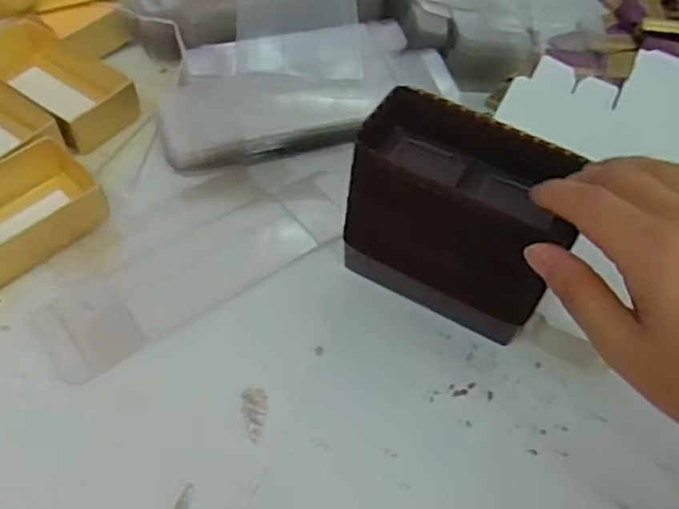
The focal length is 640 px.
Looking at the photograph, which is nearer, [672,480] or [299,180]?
[672,480]

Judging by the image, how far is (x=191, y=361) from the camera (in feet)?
1.14

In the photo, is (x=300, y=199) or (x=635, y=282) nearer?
(x=635, y=282)

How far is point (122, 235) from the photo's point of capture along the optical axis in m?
0.39

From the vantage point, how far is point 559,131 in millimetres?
439

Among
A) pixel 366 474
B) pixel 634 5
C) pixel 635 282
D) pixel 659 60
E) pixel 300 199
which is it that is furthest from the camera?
pixel 634 5

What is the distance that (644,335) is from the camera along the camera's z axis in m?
0.22

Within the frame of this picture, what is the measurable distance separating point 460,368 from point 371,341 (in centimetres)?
5.2

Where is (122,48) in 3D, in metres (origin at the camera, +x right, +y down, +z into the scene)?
(-0.167, -0.159, 0.495)

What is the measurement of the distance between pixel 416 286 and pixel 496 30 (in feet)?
0.76

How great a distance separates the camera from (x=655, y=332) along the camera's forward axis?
0.22 metres

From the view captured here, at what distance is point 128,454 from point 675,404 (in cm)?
24.3

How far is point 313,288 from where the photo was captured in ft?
1.24

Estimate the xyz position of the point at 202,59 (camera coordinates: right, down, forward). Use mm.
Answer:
(-94, -133, 438)

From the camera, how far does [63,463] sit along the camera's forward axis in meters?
0.31

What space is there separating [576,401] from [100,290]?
272 millimetres

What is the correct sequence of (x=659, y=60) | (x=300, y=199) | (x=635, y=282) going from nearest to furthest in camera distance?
(x=635, y=282) < (x=300, y=199) < (x=659, y=60)

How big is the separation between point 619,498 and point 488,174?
0.570 ft

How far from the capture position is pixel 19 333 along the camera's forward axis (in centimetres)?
35.0

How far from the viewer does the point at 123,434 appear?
1.052 feet

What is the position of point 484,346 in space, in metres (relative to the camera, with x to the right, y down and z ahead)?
(0.082, 0.052, 0.364)

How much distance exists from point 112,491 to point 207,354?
0.08m

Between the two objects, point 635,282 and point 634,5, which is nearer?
point 635,282
